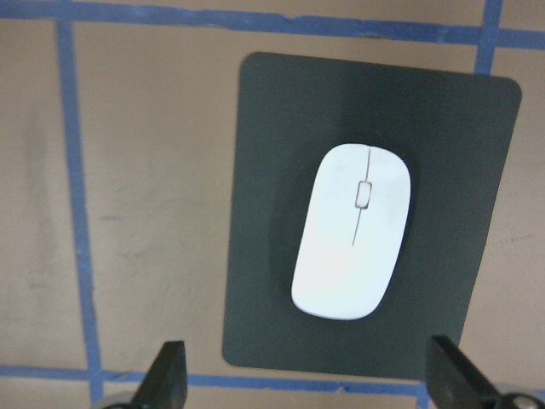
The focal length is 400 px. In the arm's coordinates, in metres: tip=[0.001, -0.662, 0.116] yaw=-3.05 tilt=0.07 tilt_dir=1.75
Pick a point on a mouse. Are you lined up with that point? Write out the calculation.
Mouse: at (360, 198)
Going straight down, the gripper lands at: (290, 258)
Error right in the image ≈ 0.041 m
Error up in the image ≈ 0.044 m
Image right, in the arm's axes = (cos(yaw), sin(yaw)) = (cos(-3.05), sin(-3.05)) = (-0.996, -0.091)
Image up, in the arm's axes = (-sin(yaw), cos(yaw)) = (0.091, -0.996)
Move = error right × image right + error up × image up = 0.041 × (-0.996, -0.091) + 0.044 × (0.091, -0.996) = (-0.037, -0.048) m
Target = tip + move = (0.001, -0.662) + (-0.037, -0.048) = (-0.036, -0.710) m
Length of the move = √((-0.037)² + (-0.048)²) = 0.061 m
Lined up (within 0.02 m)? 0.061 ≥ 0.02, so no
